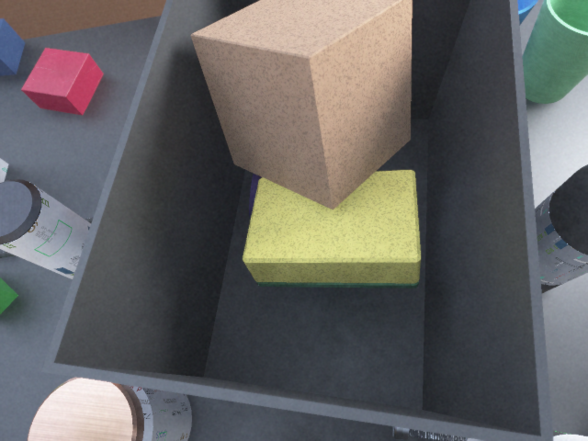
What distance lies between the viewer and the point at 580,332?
0.36 meters

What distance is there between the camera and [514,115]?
0.666 ft

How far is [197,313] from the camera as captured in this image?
34.2 centimetres

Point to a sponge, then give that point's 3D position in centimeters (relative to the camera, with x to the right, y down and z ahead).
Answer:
(337, 237), at (2.7, 1.0, 25.6)

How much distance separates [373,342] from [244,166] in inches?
7.67

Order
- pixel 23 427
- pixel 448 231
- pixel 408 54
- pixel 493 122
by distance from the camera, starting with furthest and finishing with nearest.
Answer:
pixel 23 427 → pixel 448 231 → pixel 408 54 → pixel 493 122

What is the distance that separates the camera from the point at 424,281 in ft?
1.28

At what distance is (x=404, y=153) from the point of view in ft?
1.45

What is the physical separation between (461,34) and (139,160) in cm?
27.0

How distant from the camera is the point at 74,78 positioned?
0.48m

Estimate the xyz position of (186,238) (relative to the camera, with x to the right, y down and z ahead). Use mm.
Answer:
(-79, 13, 304)

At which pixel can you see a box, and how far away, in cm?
(311, 90), 20.7 cm

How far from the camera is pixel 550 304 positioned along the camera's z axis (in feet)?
1.23

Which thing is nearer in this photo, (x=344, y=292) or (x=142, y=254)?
(x=142, y=254)

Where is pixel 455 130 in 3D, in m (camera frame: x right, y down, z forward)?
(0.126, -0.070, 0.325)

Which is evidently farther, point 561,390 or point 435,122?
point 435,122

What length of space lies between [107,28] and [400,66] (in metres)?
0.47

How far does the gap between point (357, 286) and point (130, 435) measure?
0.565ft

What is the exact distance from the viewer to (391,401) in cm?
35.4
